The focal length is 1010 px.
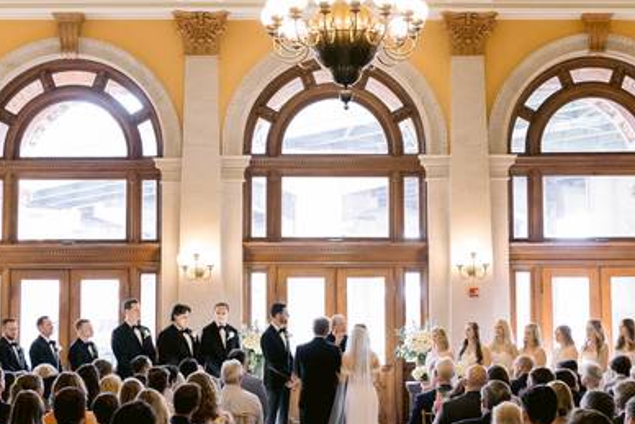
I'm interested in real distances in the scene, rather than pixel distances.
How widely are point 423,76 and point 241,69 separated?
270cm

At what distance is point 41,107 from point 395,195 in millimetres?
5485

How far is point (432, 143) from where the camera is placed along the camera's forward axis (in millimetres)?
14888

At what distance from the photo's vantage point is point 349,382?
1070 centimetres

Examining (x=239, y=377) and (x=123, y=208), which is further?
(x=123, y=208)

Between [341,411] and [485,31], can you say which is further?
[485,31]

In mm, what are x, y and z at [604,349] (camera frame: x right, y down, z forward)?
(3637, 1741, 12620)

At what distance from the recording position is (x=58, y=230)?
15.2m

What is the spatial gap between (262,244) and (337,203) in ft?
4.25

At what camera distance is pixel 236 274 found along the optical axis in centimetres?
1469

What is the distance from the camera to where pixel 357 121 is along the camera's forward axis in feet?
50.6

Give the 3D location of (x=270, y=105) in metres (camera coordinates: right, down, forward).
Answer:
(-0.70, -1.60, 15.31)

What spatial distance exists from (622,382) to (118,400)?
3410 mm

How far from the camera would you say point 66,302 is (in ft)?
49.4

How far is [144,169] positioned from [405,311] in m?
4.43

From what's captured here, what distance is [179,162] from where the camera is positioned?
48.9 feet

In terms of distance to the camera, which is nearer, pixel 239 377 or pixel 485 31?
pixel 239 377

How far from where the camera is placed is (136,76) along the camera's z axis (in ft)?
49.7

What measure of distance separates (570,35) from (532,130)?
1.52 metres

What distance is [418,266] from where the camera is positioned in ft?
49.2

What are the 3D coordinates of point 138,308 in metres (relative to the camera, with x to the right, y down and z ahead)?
(-2.21, 1.20, 12.54)
